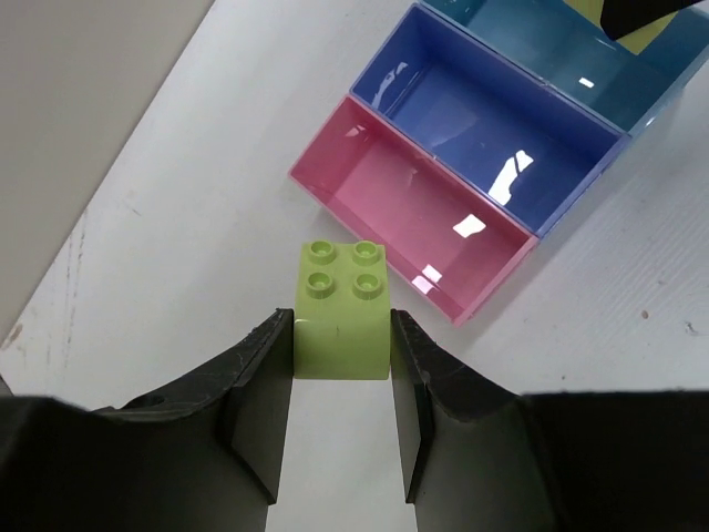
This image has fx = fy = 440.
**From this photo, how wide is the green brick, in centimetres? Digits only.**
3.0

**how far away is the pink bin located at <451, 243> from the camera in this shot
Give it in centimetres. Digits only.**
34.4

**How far is the blue bin located at <517, 139> from me, looking through this camera, in centimetres? Digits only.**
32.9

